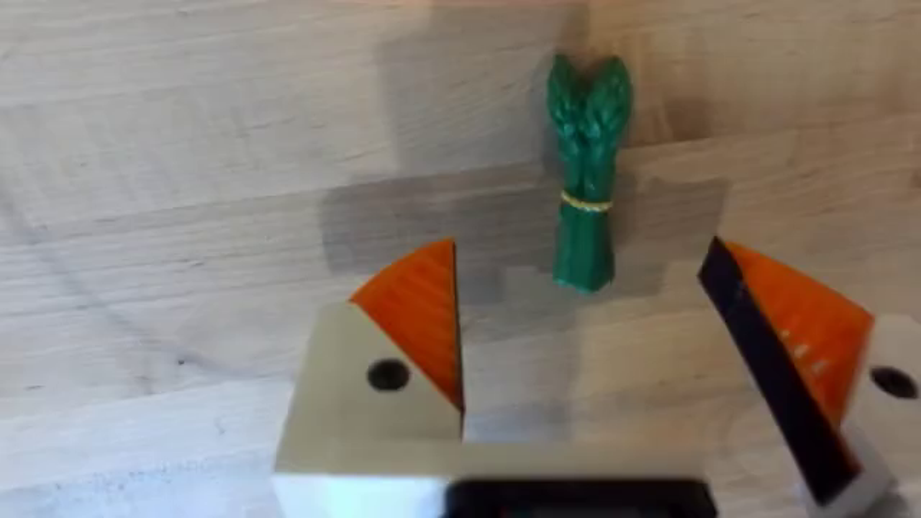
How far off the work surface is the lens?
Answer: It's 22.3 cm up.
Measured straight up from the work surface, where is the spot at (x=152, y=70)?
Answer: Its height is 0.0 cm.
